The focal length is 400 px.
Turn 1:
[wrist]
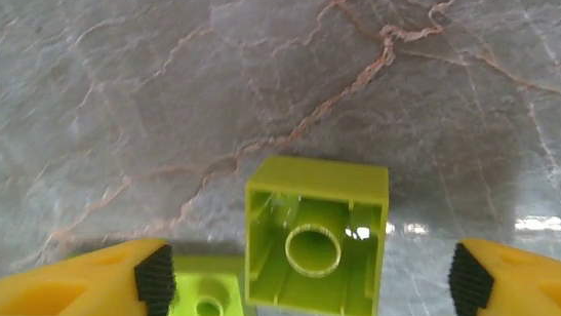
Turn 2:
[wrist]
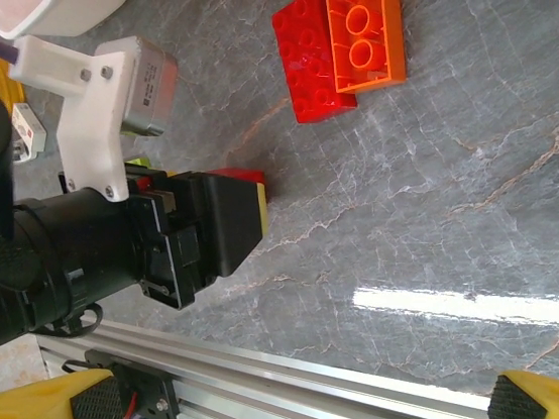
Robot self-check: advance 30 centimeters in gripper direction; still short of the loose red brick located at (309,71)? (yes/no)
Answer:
no
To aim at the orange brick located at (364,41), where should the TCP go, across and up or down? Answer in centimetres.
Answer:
3.0 centimeters right, 7.5 centimeters up
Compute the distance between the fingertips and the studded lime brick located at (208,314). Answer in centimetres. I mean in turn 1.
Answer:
4.4 centimeters
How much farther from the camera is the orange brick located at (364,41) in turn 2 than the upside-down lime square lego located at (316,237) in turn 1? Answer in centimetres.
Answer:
9.7 centimeters
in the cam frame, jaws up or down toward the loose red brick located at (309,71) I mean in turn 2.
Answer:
up
